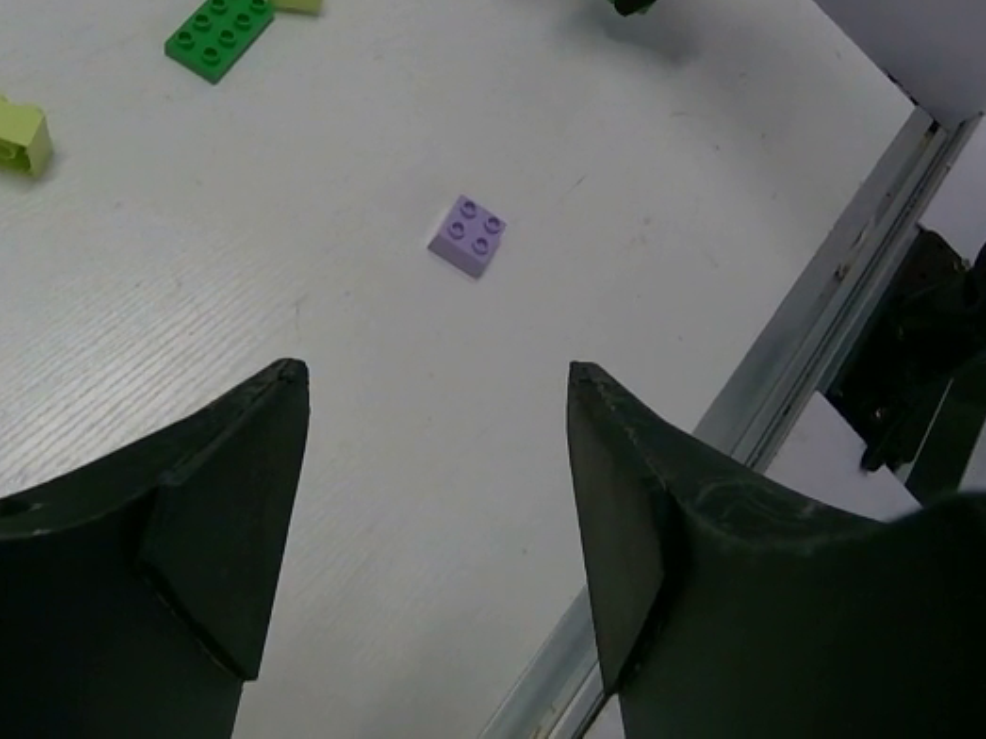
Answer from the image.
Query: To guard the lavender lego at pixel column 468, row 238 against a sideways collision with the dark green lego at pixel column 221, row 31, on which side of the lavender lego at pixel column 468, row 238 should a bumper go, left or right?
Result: Left.
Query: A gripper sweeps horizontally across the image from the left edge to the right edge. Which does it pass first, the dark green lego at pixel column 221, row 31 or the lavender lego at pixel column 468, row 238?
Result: The dark green lego.
